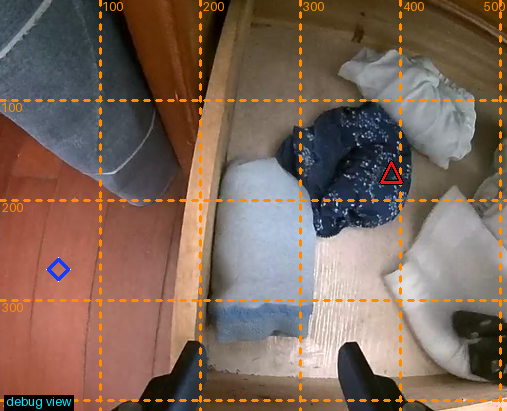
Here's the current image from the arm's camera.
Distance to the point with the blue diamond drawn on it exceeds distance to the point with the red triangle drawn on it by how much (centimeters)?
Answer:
Depth difference is 24.5cm.
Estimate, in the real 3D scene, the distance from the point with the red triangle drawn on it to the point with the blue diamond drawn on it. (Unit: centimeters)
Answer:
Close to 47.3cm.
